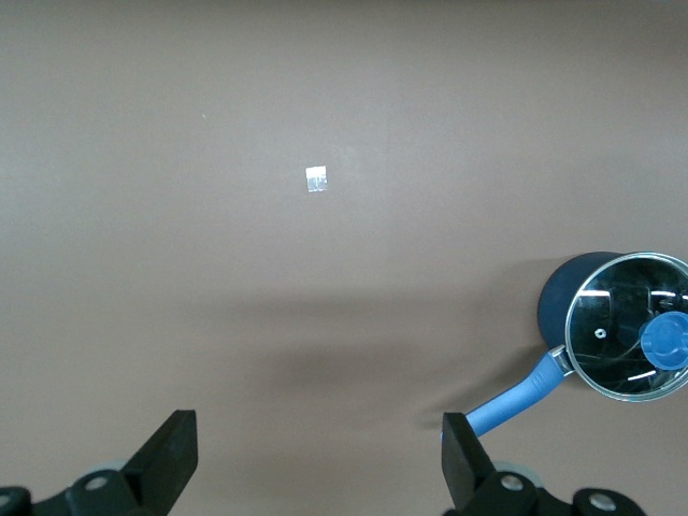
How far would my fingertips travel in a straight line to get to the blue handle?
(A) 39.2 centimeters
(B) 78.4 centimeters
A

